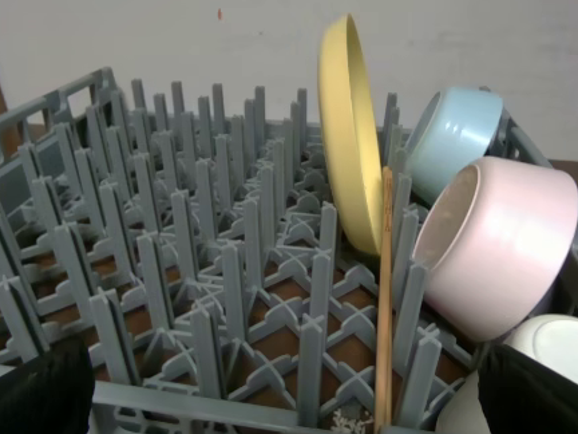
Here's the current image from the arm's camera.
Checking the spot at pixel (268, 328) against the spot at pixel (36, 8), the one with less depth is the spot at pixel (268, 328).
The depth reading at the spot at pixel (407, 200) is 33.8 cm.
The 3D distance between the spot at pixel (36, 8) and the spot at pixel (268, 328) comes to 55.9 cm.
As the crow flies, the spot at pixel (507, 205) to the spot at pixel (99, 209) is 34.2 cm.
